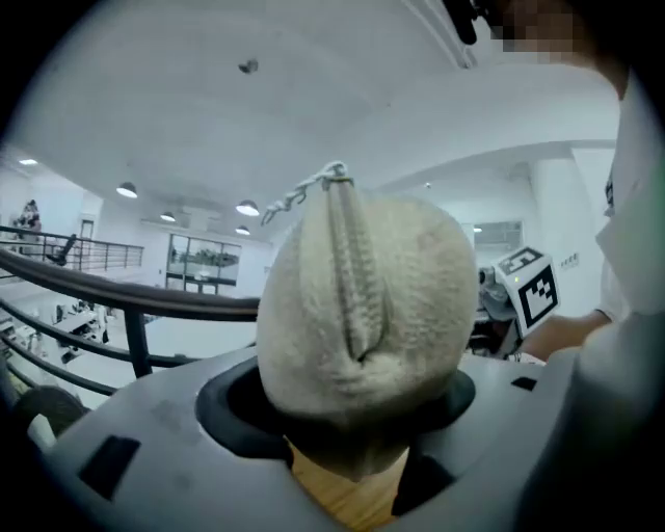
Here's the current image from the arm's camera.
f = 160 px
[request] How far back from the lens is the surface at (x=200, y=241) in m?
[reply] approximately 4.78 m
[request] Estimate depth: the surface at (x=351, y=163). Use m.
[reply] approximately 2.06 m
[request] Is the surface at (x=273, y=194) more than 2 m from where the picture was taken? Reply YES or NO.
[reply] YES
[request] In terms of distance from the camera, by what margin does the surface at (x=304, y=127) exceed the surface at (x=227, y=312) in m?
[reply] approximately 1.78 m
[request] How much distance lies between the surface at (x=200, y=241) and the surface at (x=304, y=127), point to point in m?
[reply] approximately 5.45 m
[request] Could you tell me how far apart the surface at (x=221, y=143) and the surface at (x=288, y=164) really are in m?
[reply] approximately 1.49 m
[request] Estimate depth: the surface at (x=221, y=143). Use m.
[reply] approximately 2.29 m
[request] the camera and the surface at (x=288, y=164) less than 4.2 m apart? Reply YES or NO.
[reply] YES
